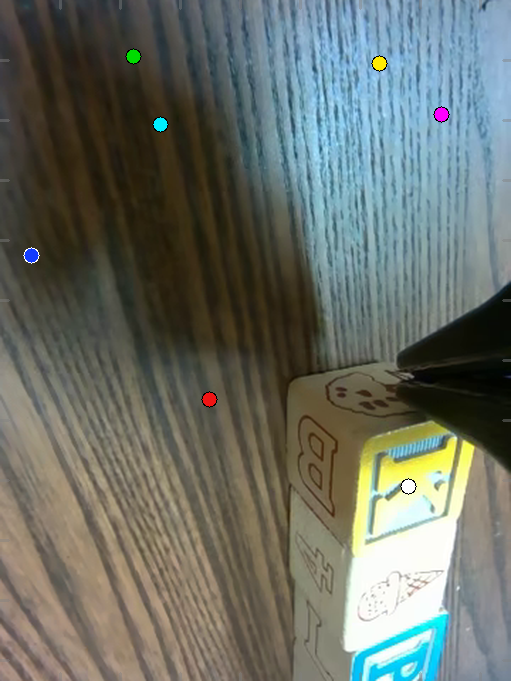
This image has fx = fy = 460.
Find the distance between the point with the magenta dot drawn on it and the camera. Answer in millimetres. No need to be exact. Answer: 107 mm
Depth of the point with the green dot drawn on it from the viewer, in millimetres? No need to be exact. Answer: 78 mm
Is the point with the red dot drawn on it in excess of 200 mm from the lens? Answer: No
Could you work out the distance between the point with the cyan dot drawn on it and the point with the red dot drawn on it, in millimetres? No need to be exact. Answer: 54 mm
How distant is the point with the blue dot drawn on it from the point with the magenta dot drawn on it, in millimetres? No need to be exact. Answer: 92 mm
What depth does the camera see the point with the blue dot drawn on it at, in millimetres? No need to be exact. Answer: 79 mm
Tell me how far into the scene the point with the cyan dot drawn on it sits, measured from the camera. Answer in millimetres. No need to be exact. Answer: 82 mm
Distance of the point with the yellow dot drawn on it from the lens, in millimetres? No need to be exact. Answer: 97 mm
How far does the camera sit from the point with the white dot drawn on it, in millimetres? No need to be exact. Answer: 91 mm
